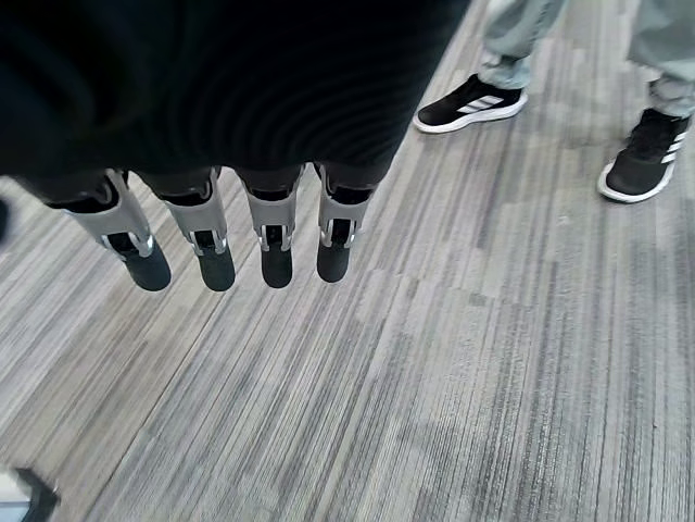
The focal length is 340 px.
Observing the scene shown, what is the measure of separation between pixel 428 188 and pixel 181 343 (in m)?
0.582

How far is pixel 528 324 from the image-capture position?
0.592m

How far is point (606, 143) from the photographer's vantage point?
29.29 inches

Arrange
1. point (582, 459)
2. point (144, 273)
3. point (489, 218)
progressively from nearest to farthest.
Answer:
point (144, 273), point (582, 459), point (489, 218)

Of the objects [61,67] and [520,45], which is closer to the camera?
[61,67]

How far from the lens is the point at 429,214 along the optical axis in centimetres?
71.0

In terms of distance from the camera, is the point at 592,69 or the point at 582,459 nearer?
the point at 582,459

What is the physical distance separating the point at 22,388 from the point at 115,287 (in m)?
0.227

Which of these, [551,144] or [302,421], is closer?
[302,421]

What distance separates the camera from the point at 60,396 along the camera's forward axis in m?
0.593

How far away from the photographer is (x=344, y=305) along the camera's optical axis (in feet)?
2.048

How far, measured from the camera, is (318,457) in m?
0.518

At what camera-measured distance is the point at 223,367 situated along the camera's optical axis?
1.950ft

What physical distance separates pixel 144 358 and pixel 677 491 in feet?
2.748

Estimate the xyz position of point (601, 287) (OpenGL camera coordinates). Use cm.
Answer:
(46.6, -1.7, -59.4)

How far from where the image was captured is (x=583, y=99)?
0.803 meters

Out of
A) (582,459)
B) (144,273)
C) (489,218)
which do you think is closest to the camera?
(144,273)

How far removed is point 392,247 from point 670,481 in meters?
0.538

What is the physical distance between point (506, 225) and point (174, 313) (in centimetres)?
66.1

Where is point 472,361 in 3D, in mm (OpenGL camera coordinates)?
(235, -139, -568)

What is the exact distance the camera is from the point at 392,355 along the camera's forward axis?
22.67 inches

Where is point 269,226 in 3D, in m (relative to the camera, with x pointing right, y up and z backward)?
(-0.023, 0.019, -0.131)

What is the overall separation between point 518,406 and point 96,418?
68.7 centimetres
